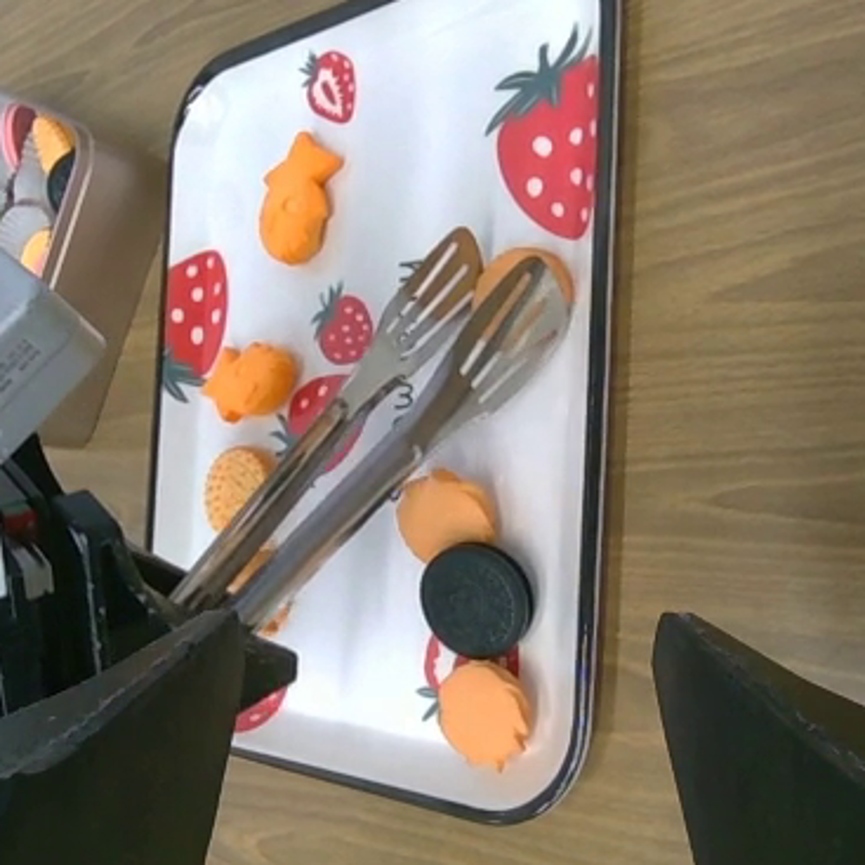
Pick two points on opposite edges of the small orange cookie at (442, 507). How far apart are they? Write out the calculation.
Physical size ≈ 3.0 cm
Opposite edges: (433, 473), (454, 545)
Size in the image = √((454 − 433)² + (545 − 473)²) = 75 px
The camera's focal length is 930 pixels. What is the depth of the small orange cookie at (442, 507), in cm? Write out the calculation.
Depth = focal length × physical size ÷ size in the image = 930 × 3.0 ÷ 75 = 37.2 cm
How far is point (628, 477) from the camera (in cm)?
34.4
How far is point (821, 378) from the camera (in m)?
0.305
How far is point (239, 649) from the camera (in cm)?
15.4
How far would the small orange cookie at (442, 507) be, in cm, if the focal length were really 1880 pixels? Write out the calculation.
Depth = focal length × physical size ÷ size in the image = 1880 × 3.0 ÷ 75 = 75.2 cm
